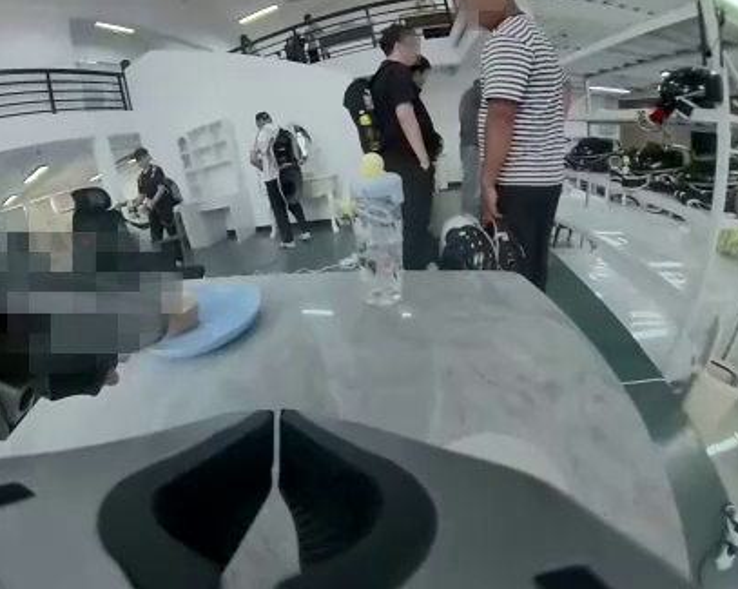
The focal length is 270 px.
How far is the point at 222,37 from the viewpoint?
5185 mm

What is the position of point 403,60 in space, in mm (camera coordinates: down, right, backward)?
(-1424, 309, -1424)

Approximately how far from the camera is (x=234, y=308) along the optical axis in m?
0.49

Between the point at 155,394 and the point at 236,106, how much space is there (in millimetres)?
4432

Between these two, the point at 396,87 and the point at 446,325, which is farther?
the point at 396,87

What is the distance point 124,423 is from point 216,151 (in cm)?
443.0

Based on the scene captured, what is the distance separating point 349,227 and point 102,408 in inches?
142.48

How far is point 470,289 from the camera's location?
516 mm

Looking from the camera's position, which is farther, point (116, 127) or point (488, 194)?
point (116, 127)

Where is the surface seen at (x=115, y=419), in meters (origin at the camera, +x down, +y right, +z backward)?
(0.180, -0.322, -0.245)

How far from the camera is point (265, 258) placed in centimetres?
302.1

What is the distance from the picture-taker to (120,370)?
12.92 inches

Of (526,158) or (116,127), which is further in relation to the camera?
(116,127)

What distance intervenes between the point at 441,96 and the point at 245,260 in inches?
169.16

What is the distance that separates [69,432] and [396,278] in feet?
1.81

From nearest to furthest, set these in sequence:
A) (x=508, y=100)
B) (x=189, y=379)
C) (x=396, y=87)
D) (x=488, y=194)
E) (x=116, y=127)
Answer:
1. (x=189, y=379)
2. (x=508, y=100)
3. (x=488, y=194)
4. (x=396, y=87)
5. (x=116, y=127)

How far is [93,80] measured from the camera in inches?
90.28

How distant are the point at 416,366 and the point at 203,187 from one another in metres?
4.68

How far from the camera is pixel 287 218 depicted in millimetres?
3301

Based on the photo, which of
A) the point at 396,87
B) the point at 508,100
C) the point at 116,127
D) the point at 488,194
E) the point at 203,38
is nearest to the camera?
the point at 508,100

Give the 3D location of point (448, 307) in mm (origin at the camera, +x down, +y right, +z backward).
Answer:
(21, 132, -470)

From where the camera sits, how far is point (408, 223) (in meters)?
1.82

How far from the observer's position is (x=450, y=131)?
4494mm
